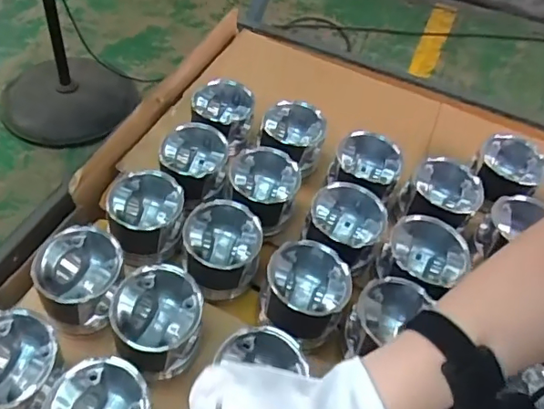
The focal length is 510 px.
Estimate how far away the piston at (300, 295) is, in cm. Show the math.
Endpoints: (327, 246), (284, 332)
True span ~ 11.0 cm
Apparent span = sqrt((327 - 284)**2 + (332 - 246)**2) = 96 px
Distance from the camera = focal length * true span / apparent span = 510 * 11.0 / 96 = 58.4 cm
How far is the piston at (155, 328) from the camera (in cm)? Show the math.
Endpoints: (155, 265), (155, 380)
True span ~ 12.3 cm
Apparent span = 380 - 265 = 115 px
Distance from the camera = focal length * true span / apparent span = 510 * 12.3 / 115 = 54.5 cm
